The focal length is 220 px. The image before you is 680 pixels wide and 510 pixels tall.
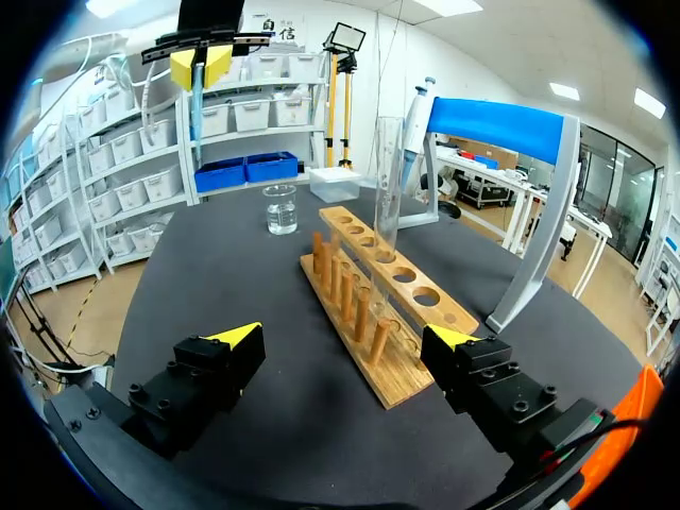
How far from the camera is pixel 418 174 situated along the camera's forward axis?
2798 millimetres

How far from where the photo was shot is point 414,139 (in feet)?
1.048

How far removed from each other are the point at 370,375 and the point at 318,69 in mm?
1988

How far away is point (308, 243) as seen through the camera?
395 millimetres

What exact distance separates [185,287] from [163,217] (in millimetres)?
1930

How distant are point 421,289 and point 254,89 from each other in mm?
2090

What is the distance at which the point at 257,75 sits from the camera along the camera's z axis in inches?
49.44

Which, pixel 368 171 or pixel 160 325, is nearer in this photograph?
pixel 160 325

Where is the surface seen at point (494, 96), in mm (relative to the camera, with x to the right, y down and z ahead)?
(2935, -2969, 2868)

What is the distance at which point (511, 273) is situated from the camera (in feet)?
1.044

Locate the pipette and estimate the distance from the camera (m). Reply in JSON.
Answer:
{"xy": [417, 118], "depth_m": 0.305}

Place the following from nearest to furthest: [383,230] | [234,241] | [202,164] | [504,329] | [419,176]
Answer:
[383,230]
[504,329]
[234,241]
[202,164]
[419,176]

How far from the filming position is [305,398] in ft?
0.538

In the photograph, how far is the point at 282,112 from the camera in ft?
4.707

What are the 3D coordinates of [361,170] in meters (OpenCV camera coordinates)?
(0.207, -0.927, 2.569)

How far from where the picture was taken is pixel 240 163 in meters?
1.834

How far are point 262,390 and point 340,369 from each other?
0.078m
